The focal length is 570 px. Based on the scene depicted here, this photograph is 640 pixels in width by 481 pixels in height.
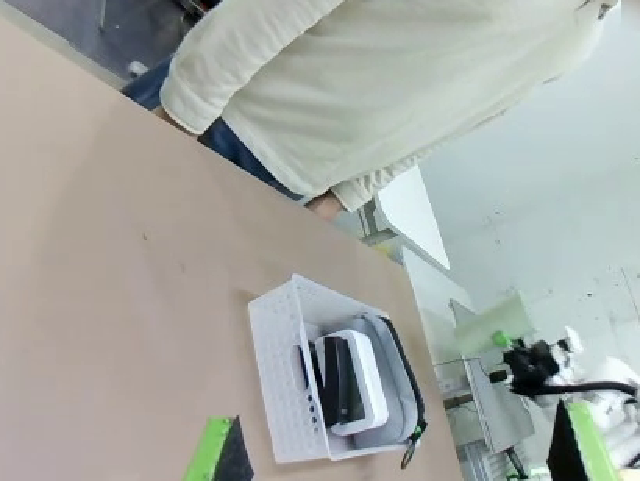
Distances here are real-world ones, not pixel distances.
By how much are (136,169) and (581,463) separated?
54.3cm

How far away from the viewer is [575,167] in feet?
12.008

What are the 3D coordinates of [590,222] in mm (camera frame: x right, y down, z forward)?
(1913, -133, 3695)

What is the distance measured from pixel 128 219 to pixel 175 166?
0.414ft

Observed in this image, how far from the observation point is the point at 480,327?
3.526ft

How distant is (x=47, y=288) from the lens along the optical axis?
0.415 meters

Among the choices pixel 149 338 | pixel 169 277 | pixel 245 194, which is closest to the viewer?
pixel 149 338

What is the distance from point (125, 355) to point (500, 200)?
3795mm

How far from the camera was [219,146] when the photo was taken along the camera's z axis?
0.824m

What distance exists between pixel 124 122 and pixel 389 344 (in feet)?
1.525

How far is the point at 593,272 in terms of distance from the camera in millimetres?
3557

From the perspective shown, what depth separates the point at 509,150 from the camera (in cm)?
353.8

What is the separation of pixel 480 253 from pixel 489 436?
7.322 ft

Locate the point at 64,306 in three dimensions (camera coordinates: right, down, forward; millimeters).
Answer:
(-207, 53, 426)

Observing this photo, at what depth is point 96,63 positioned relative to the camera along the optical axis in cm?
198.8

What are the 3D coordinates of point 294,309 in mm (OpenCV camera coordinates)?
(-29, 77, 628)

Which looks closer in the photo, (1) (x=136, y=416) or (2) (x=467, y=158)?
(1) (x=136, y=416)

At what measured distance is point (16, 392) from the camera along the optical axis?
354 millimetres

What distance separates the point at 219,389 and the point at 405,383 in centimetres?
30.7

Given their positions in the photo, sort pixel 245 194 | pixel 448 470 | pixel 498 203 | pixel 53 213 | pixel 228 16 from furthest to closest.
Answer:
pixel 498 203 → pixel 448 470 → pixel 245 194 → pixel 228 16 → pixel 53 213

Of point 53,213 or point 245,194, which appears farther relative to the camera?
point 245,194

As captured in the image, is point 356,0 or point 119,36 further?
point 119,36

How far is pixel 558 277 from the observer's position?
12.121 ft
